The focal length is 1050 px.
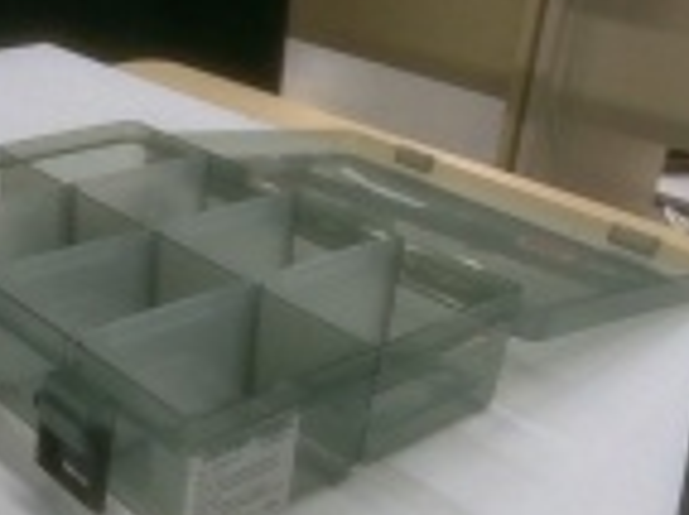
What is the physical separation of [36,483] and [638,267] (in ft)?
0.857

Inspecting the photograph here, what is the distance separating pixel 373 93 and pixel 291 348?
1.947 metres

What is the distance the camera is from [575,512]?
0.292 m

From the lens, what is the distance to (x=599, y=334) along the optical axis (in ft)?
1.280

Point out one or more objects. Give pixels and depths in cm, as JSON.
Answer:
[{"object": "box", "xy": [224, 324], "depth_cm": 29.7}]

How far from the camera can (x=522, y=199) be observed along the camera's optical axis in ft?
1.889

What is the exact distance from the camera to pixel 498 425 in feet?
1.068

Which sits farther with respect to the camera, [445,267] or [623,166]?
[623,166]

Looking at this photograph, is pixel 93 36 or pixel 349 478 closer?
pixel 349 478

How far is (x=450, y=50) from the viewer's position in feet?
6.397

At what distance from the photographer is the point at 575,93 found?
1.853 meters

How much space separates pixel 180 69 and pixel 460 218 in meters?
0.340

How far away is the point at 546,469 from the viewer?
12.11 inches

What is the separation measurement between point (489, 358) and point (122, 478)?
0.121m

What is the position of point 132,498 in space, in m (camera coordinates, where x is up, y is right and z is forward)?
(-0.060, -0.053, 0.253)

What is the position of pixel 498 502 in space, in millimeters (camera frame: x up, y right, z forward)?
(-67, 41, 290)

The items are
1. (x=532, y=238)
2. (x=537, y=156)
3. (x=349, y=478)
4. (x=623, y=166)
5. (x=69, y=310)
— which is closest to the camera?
(x=349, y=478)

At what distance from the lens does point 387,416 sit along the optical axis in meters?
0.291
